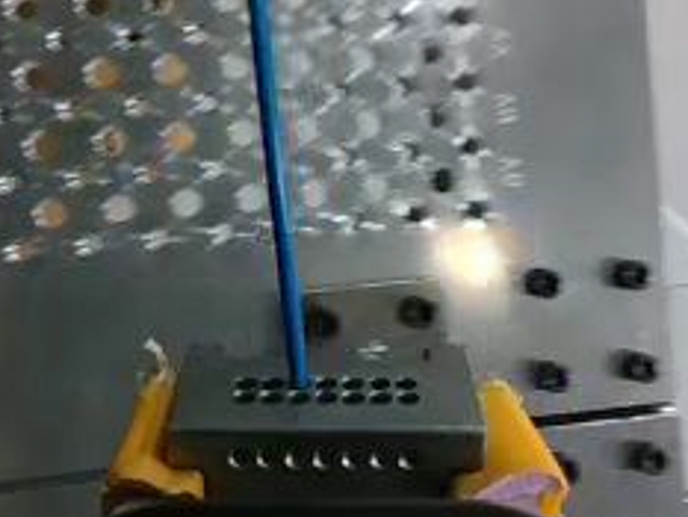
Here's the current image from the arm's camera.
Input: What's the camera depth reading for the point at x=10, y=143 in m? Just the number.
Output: 0.258
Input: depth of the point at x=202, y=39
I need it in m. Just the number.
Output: 0.265
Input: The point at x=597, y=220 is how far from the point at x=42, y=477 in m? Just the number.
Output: 0.190
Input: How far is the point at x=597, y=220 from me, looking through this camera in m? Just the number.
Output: 0.288
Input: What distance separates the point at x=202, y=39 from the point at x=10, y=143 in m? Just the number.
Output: 0.064
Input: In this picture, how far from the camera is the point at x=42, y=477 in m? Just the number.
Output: 0.262
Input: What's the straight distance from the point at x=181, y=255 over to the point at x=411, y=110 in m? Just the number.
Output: 0.084
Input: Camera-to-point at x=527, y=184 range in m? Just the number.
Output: 0.284
